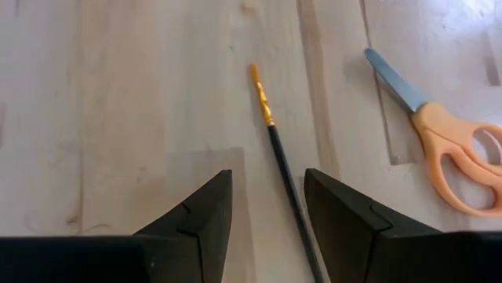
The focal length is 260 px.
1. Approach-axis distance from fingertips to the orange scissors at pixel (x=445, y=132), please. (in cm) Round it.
5 centimeters
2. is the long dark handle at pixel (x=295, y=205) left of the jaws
no
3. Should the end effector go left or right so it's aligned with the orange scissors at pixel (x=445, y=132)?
right
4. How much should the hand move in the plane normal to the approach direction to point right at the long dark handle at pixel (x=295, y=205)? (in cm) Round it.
right: 1 centimeter and down: 3 centimeters
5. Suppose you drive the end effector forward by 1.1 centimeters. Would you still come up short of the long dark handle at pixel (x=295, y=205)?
yes
